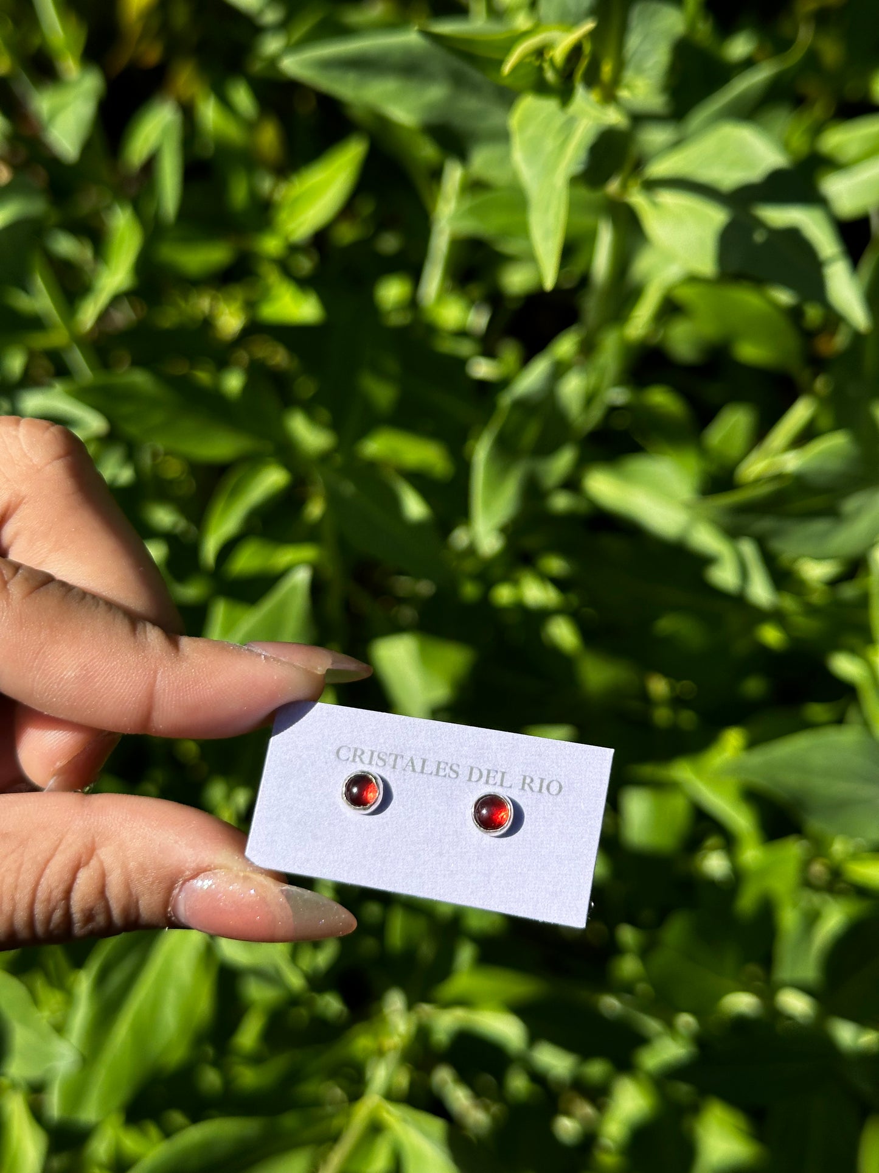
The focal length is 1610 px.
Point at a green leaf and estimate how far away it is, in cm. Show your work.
Pixel: (404, 83)
Edge pixels: (285, 53), (505, 114)
Apparent size = sqrt((505 - 285)**2 + (114 - 53)**2) = 228 px
True size ~ 7.5 cm
Distance from the camera = focal length * true size / apparent size = 1610 * 7.5 / 228 = 53.0 cm
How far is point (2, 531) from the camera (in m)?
0.503
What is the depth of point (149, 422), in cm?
56.4
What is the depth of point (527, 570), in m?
0.666
